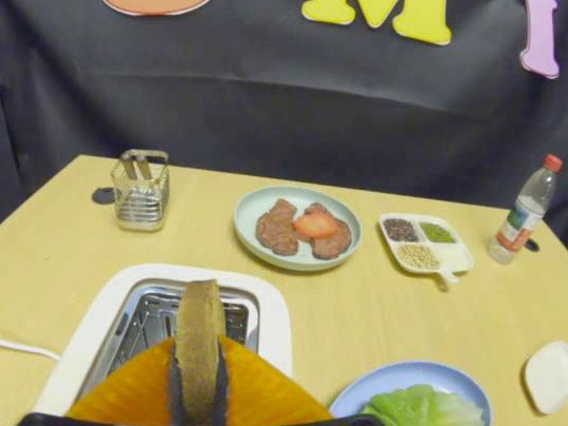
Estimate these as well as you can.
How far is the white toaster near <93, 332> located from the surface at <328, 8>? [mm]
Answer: Approx. 748 millimeters.
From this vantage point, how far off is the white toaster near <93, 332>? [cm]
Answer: Approx. 16.4 centimeters.
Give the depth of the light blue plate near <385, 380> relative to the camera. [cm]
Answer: Approx. 30.3 centimeters.
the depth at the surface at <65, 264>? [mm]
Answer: Approx. 391 millimeters.
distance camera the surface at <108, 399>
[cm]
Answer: Approx. 7.9 centimeters.
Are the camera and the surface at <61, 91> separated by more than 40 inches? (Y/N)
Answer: N.
